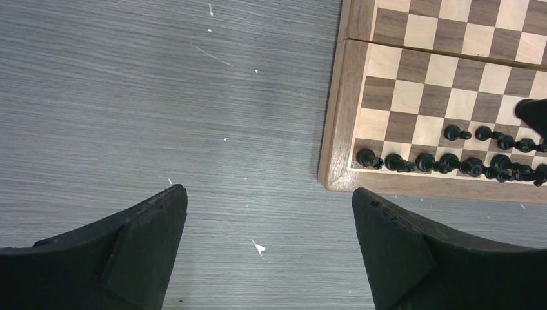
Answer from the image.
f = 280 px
**Can you estimate how far the table at (161, 97) is from the spot at pixel (120, 180)? In centimetres, please.**
9.1 cm

**The spot at pixel (468, 160) and the spot at pixel (396, 97): distance? In centimetres, please.**
11.0 cm

**Using depth, how far is the spot at pixel (88, 145) from the spot at pixel (535, 110)? In centimetres, please.**
36.1 cm

**Tell me how far into the scene the spot at pixel (120, 180) sits, measured from the camera. In centimetres, please.**
27.1 cm

**how far away is the spot at pixel (202, 87) from the spot at pixel (261, 204)
In centimetres, please.**
13.3 cm

**Which sits closer to the camera, the spot at pixel (535, 110) or the spot at pixel (261, 204), in this frame?**
the spot at pixel (535, 110)

